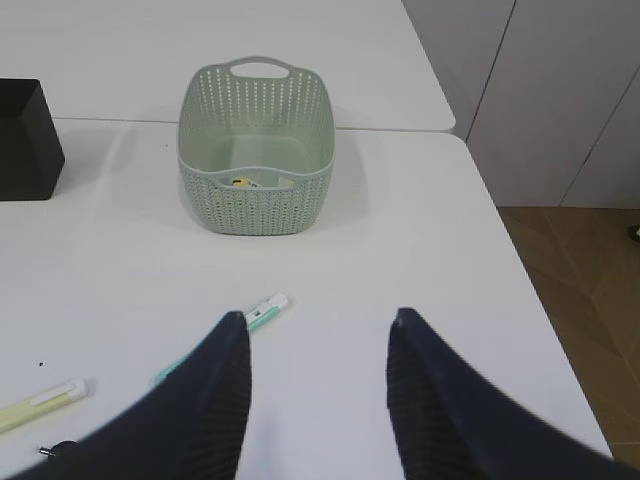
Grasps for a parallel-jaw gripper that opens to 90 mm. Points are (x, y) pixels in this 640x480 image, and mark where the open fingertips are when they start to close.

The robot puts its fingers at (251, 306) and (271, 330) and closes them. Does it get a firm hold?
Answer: Yes

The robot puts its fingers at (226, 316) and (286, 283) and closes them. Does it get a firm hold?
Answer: No

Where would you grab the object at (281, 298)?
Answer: [[258, 299], [283, 324]]

